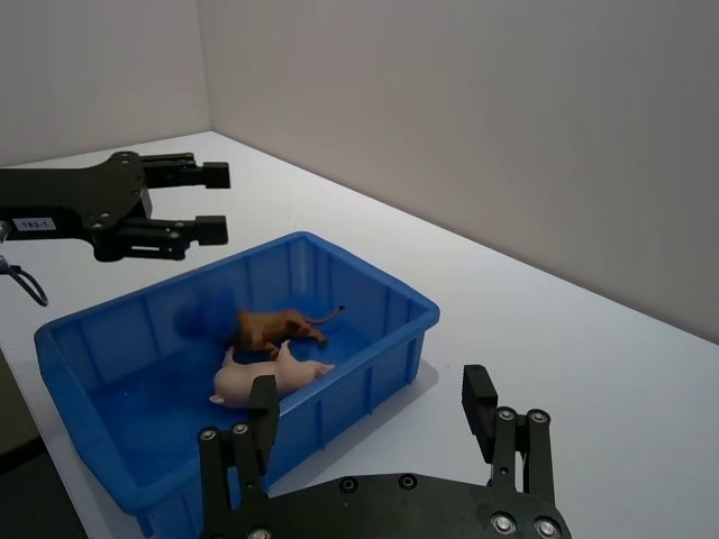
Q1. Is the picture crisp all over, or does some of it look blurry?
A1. Partly blurry, especially inside the container

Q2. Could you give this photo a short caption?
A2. Toy animals in a blue bin near robot grippers

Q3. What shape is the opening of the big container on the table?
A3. It is a rectangle with rounded corners.

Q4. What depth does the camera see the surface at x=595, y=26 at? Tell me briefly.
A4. I'd say 41.0 cm.

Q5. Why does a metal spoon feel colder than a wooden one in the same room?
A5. Metal conducts heat away from your hand faster than wood does.

